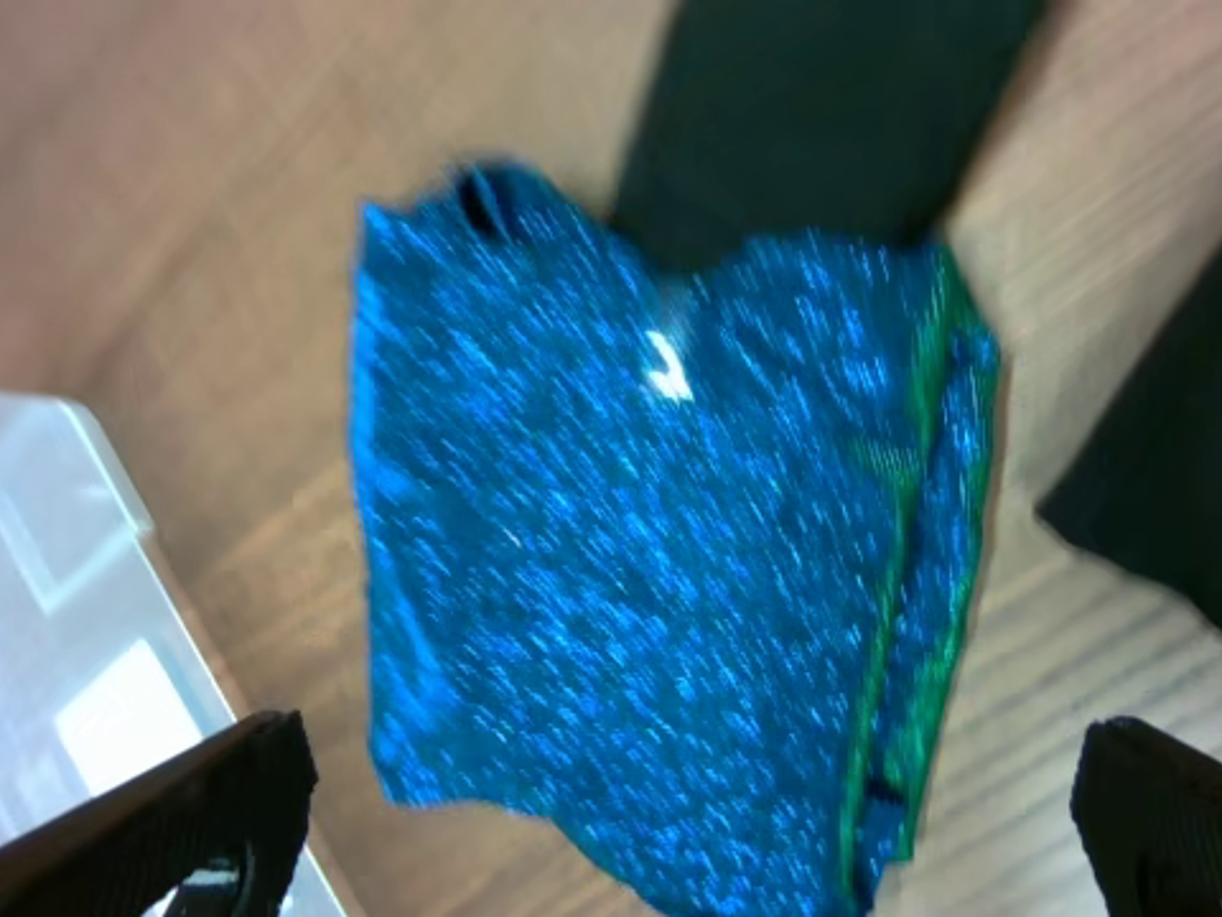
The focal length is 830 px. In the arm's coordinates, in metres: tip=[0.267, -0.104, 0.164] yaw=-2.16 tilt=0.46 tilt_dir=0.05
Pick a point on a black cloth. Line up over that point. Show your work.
Black cloth: at (821, 103)
Spot straight below the gripper: (840, 544)
Gap right in the image: about -0.008 m
Gap up in the image: about 0.128 m
Image right, in the arm's axes = (cos(yaw), sin(yaw)) = (cos(-2.16), sin(-2.16)) = (-0.556, -0.831)
Image up, in the arm's axes = (-sin(yaw), cos(yaw)) = (0.831, -0.556)
Move = gap right * image right + gap up * image up = -0.008 * (-0.556, -0.831) + 0.128 * (0.831, -0.556) = (0.111, -0.065) m
Goal = tip + move = (0.267, -0.104) + (0.111, -0.065) = (0.378, -0.169) m
Length of the move = sqrt(0.111^2 + (-0.065)^2) = 0.129 m
Lined up to begin with (within 0.02 m)? 0.129 >= 0.02, so no
